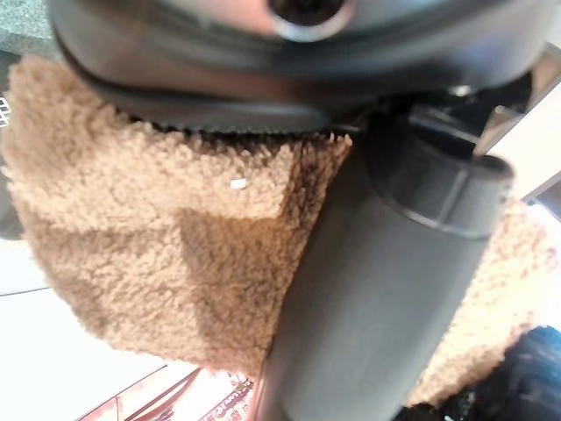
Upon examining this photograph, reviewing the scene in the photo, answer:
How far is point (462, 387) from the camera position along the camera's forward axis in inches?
3.76

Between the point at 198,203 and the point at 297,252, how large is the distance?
30mm

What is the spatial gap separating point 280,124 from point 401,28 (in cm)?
2.7

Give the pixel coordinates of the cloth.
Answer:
(158, 238)

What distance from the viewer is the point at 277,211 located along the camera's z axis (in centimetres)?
7.4

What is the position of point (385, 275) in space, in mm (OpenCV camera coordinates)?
(18, 11, 52)

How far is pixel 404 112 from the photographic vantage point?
0.162 feet

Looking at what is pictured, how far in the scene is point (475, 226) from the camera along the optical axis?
2.01 inches

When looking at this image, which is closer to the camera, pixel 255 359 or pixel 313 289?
pixel 313 289

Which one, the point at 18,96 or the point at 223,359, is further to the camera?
the point at 223,359

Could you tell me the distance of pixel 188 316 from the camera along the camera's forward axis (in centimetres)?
8.7

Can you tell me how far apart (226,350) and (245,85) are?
0.08m

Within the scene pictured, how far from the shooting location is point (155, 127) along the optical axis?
62 mm

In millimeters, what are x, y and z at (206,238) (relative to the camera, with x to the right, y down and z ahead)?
(-25, 5, 77)

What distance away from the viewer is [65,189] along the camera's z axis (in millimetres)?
70

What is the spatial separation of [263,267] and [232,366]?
0.04 meters

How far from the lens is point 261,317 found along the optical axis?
0.271 feet

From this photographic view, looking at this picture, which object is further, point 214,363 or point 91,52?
point 214,363
